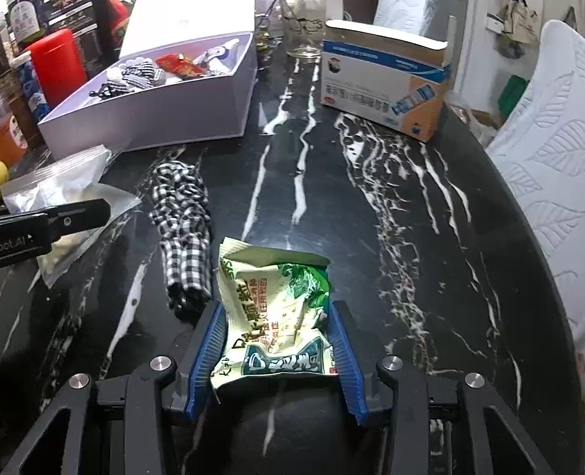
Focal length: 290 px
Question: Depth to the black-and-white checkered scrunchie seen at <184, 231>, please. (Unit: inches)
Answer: 5.5

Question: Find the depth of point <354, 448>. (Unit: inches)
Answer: 3.6

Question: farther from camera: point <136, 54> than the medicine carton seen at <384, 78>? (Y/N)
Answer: Y.

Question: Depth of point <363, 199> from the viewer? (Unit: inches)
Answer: 7.2

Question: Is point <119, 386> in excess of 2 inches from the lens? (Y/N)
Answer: Y.

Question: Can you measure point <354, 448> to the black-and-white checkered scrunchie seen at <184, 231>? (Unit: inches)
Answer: 5.1

